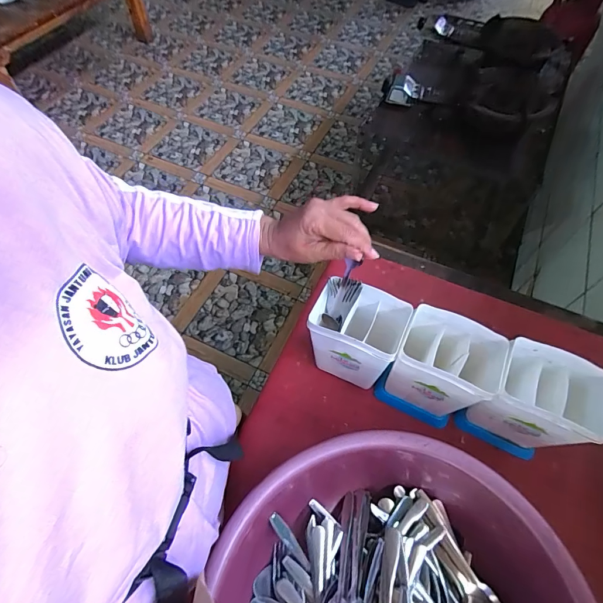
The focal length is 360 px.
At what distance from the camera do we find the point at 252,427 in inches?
22.05

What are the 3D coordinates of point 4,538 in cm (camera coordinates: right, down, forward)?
(-14.1, 11.3, 17.4)

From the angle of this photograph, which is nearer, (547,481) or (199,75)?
(547,481)

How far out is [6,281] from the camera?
0.588 feet

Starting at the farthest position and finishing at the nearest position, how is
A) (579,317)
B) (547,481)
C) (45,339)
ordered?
(579,317) > (547,481) > (45,339)

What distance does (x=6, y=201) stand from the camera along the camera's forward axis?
180 mm

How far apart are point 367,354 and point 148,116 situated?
2208mm

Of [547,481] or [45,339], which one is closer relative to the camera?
[45,339]

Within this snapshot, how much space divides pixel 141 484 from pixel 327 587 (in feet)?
1.083

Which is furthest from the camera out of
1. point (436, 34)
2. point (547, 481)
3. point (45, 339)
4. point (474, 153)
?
point (436, 34)

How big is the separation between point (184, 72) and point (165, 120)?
482mm

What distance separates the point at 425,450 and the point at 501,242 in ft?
4.645

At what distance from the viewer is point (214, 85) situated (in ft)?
7.429

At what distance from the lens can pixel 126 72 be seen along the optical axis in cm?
234.6

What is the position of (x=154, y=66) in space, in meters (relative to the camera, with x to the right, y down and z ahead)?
(-0.960, -1.539, 2.388)

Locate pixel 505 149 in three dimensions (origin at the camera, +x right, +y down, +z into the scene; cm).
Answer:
(71.2, -53.0, 127.3)

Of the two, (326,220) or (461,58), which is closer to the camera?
(326,220)

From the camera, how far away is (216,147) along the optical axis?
1961 mm

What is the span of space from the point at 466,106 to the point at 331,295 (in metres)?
1.152

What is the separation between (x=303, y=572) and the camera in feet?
1.450

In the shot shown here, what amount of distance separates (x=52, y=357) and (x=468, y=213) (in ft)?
5.988

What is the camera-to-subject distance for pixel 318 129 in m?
2.012

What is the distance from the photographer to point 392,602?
0.420 m
